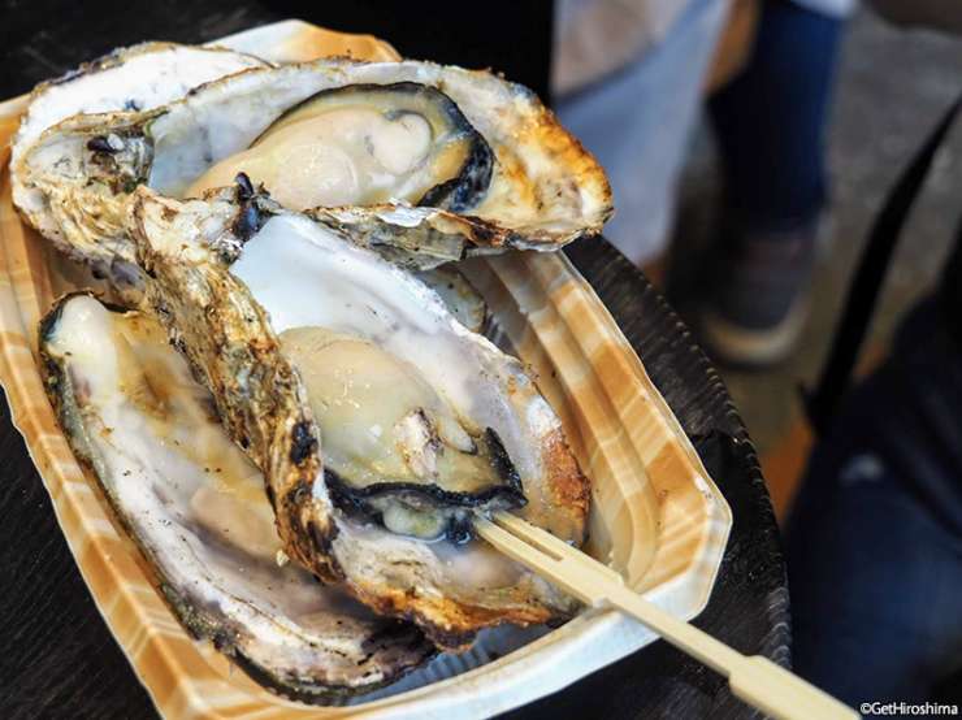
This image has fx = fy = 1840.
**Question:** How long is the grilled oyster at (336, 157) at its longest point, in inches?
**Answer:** 4.8 inches

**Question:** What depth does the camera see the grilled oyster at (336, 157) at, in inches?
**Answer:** 15.1 inches

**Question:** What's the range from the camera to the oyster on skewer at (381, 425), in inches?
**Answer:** 13.4 inches

